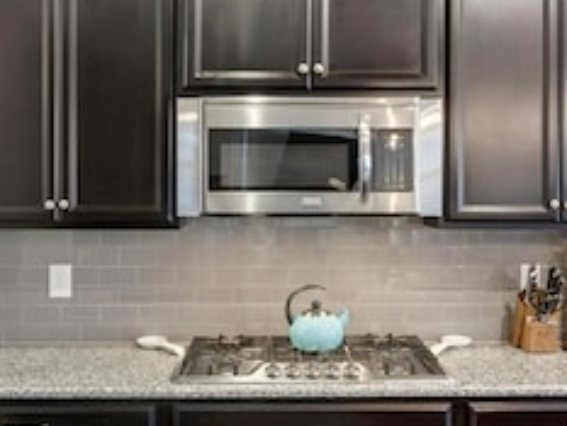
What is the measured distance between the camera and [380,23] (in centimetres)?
288

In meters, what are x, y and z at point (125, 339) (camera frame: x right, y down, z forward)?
(-0.64, 0.52, 3.32)

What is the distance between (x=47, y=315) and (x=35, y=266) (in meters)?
0.20

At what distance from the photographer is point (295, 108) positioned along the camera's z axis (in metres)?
2.87

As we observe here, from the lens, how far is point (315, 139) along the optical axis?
287 cm

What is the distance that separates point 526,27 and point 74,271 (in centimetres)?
198

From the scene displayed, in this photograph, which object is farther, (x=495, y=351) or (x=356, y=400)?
(x=495, y=351)

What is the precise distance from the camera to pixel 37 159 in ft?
9.66

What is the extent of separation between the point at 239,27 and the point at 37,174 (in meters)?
0.89

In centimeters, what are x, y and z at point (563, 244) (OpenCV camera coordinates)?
(114, 13, 333)

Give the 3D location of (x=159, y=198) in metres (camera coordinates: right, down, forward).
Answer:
(-0.45, -0.05, 2.94)

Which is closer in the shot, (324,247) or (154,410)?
(154,410)

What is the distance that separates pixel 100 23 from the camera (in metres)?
2.94

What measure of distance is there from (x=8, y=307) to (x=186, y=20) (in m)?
1.38

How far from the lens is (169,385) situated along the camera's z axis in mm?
2629

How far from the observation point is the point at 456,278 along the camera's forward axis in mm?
3334

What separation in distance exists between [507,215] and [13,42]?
189 cm

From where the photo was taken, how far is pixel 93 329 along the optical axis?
3.31m

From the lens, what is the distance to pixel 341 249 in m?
3.33

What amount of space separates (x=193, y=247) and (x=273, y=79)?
82cm

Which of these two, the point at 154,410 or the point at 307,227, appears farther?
the point at 307,227
